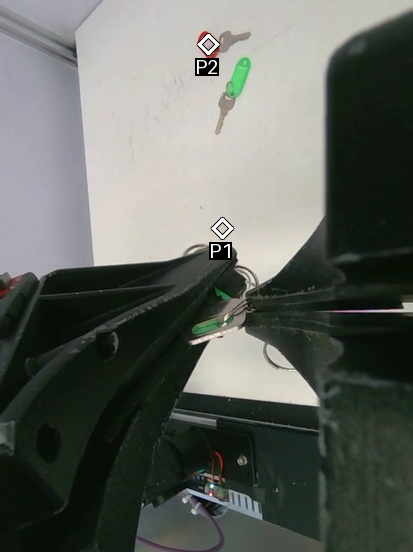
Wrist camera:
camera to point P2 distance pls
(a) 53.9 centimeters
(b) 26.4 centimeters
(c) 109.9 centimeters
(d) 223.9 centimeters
(a) 53.9 centimeters

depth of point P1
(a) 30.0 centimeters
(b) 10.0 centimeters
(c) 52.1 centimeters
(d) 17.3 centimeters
(c) 52.1 centimeters

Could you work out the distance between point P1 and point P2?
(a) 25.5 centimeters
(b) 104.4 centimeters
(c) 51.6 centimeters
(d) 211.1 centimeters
(a) 25.5 centimeters

